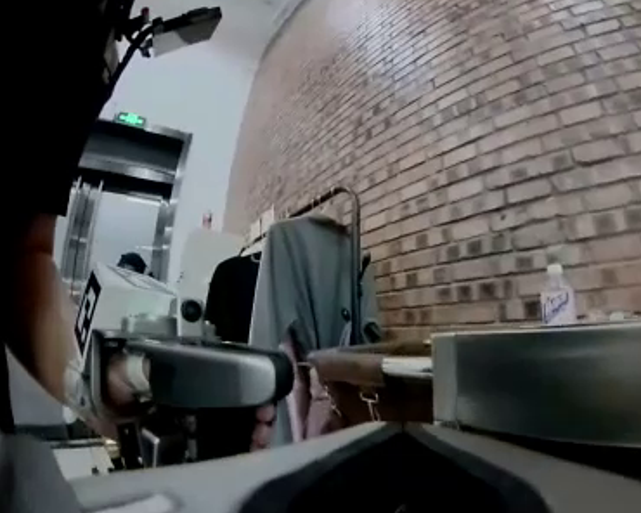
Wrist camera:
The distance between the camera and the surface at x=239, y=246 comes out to 88.1 inches.
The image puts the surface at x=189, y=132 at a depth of 123.4 inches.
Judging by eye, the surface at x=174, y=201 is 114.6 inches from the camera.
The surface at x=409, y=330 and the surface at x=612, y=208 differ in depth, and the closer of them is the surface at x=612, y=208.
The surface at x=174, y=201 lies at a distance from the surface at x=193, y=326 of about 124.6 inches.
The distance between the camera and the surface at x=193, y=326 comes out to 8.3 inches.
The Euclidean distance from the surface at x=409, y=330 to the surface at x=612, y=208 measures 25.9 inches.
